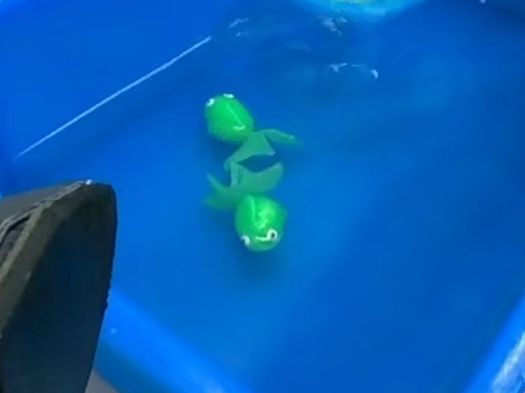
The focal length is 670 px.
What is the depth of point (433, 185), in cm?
25.9
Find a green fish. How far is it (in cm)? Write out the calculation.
Pixel: (228, 117)
Opposite edges: (236, 98), (260, 154)
Size in pixels = sqrt((260 - 236)^2 + (154 - 98)^2) = 61 px
Actual size: about 2.4 cm
Distance = focal length * actual size / size in pixels = 670 * 2.4 / 61 = 26.4 cm
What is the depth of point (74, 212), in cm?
7.7
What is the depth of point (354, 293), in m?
0.23
